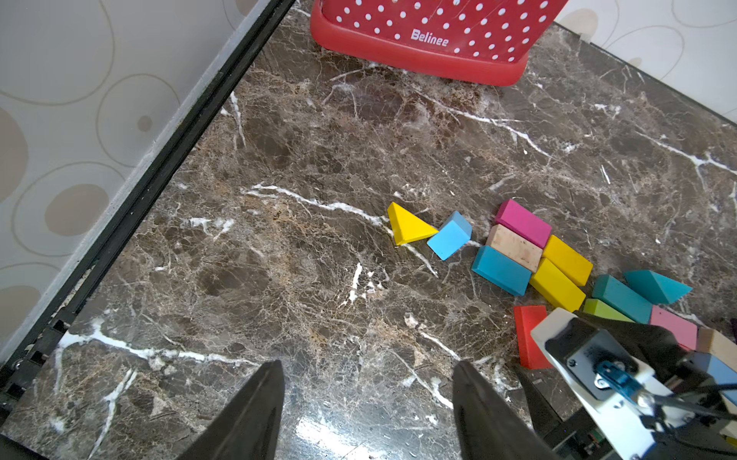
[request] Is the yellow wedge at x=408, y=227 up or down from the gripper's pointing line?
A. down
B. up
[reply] A
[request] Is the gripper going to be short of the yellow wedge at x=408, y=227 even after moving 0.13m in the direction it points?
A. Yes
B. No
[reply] A
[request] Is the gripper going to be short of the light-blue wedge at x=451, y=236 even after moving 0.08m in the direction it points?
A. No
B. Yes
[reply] B
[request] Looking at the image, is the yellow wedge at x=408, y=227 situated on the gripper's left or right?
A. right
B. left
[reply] A
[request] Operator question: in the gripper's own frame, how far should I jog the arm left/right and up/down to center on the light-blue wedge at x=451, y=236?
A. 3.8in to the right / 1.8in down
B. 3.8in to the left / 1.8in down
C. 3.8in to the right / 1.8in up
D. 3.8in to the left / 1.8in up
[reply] A
